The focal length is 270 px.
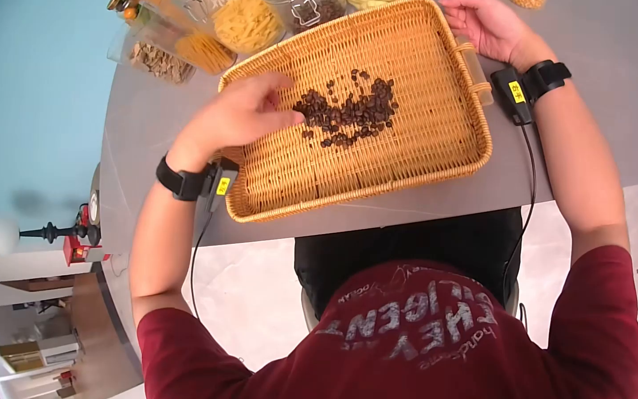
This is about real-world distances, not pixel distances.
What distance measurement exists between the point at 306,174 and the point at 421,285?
0.723 ft

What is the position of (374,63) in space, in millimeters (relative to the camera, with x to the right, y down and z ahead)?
(73, -190, 339)

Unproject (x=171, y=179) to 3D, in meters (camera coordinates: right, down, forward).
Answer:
(-0.166, -0.023, 0.273)

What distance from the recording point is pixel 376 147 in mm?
336

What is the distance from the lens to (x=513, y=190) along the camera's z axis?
27.2 cm

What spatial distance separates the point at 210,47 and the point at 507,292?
722mm

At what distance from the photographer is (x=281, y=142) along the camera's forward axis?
0.391m

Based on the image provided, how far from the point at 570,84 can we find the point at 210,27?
51.5 centimetres

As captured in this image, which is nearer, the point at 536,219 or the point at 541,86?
the point at 541,86

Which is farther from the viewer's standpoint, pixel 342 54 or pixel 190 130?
pixel 342 54

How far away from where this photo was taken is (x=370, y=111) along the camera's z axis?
328 millimetres

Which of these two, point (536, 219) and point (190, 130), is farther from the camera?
point (536, 219)

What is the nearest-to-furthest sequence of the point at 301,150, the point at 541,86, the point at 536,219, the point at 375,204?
the point at 541,86
the point at 375,204
the point at 301,150
the point at 536,219

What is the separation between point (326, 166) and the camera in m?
0.362

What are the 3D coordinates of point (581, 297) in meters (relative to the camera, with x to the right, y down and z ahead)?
(0.262, 0.099, 0.163)

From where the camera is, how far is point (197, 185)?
301 millimetres

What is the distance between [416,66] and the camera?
0.316 meters

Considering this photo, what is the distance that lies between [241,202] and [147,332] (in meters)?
0.232

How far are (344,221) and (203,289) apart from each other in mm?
1230

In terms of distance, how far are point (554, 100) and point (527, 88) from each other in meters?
0.037

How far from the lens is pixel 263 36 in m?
0.375

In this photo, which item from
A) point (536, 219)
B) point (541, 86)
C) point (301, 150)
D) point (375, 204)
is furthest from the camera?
point (536, 219)

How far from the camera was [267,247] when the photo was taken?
134.0 cm
